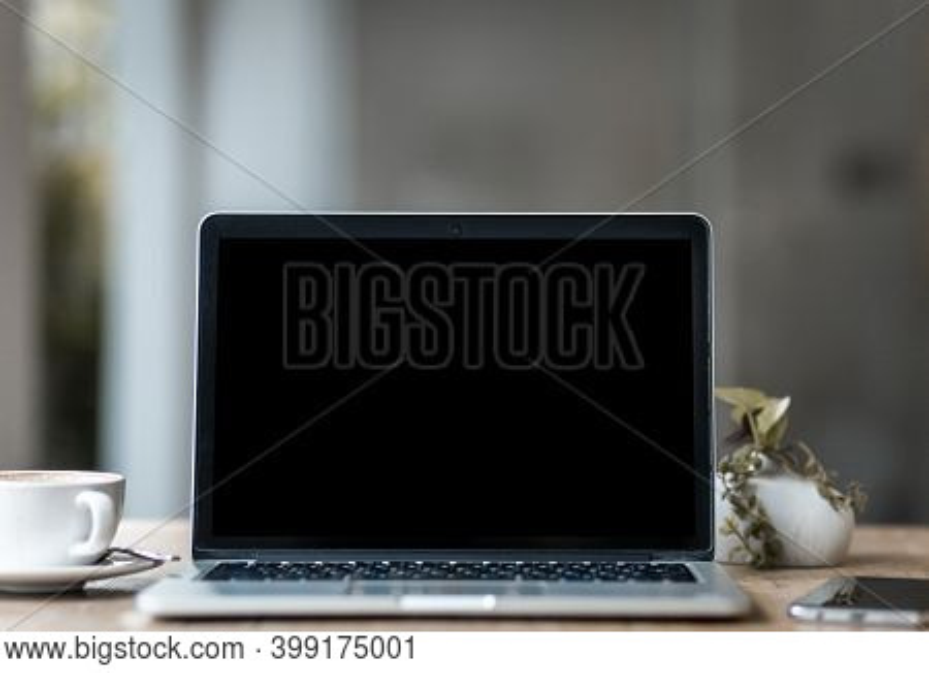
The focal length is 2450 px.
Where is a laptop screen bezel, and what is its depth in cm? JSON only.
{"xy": [449, 230], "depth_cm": 149.7}
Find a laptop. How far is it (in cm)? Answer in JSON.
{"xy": [451, 420], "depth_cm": 148.0}
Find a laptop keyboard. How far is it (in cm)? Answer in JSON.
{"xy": [444, 570], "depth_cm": 140.7}
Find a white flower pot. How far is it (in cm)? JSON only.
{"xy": [793, 523], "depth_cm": 157.4}
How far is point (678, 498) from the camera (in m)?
1.465
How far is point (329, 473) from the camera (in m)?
1.469
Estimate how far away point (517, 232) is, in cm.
150.0
